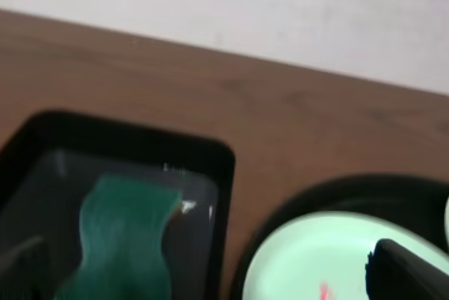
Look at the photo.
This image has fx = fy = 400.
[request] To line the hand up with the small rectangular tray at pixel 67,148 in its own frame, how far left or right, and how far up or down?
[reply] Left 13.8 cm, down 12.3 cm.
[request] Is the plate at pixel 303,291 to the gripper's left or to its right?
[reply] Right.
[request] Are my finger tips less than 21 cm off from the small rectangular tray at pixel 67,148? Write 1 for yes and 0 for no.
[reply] 0
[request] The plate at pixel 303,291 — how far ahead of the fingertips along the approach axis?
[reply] Approximately 13.5 cm.
